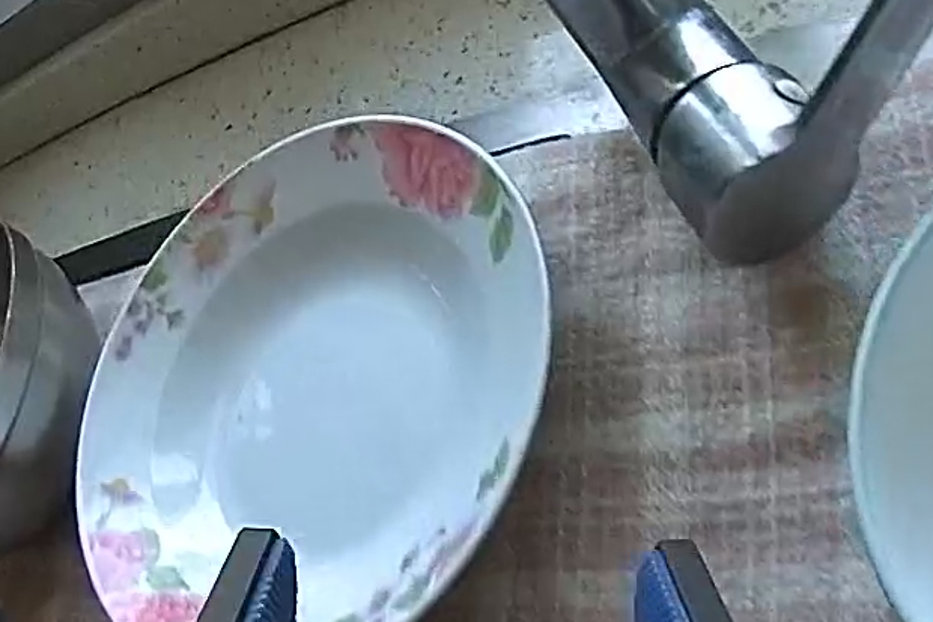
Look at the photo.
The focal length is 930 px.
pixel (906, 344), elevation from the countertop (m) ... 0.053
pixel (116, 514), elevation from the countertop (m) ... 0.024
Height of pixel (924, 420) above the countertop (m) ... 0.044
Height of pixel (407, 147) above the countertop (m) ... 0.023
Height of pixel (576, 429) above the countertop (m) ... 0.000
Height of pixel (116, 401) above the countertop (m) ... 0.024
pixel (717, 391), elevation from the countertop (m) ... 0.000
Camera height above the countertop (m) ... 0.216
